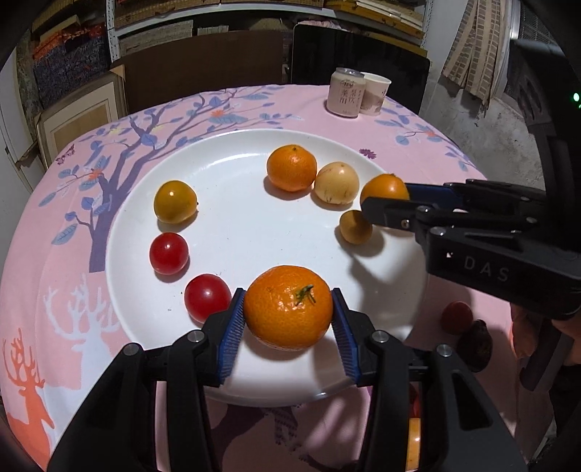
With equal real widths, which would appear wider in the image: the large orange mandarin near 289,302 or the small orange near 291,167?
the large orange mandarin
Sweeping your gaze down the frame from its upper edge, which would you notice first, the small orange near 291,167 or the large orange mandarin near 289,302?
the small orange
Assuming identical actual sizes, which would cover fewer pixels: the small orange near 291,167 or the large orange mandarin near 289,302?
the small orange
